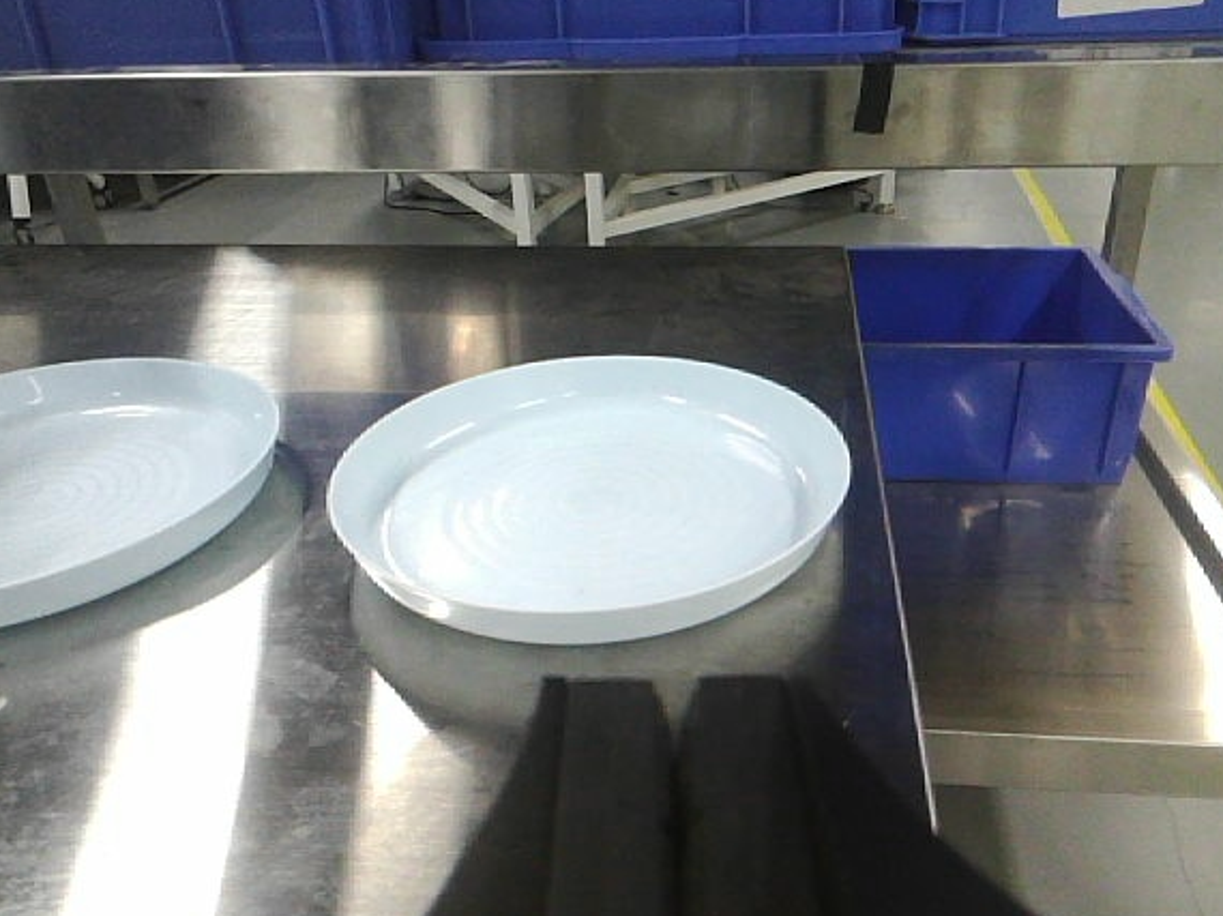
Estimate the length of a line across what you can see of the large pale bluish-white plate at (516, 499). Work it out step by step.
Real span ≈ 17.7 cm
Endpoints: (329, 499), (842, 499)
Span in pixels = 842 − 329 = 513 px
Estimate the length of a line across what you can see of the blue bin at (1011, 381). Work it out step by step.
Real span ≈ 27.8 cm
Endpoints: (1011, 249), (1011, 481)
Span in pixels = 481 − 249 = 232 px
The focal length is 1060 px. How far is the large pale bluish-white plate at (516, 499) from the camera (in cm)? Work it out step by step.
Depth = focal length × real span ÷ span in pixels = 1060 × 17.7 ÷ 513 = 36.6 cm
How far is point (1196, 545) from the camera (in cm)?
106.0
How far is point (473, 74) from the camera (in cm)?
63.3
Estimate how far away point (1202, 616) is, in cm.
96.7
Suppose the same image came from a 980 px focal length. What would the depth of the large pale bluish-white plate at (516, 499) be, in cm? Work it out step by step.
Depth = focal length × real span ÷ span in pixels = 980 × 17.7 ÷ 513 = 33.8 cm
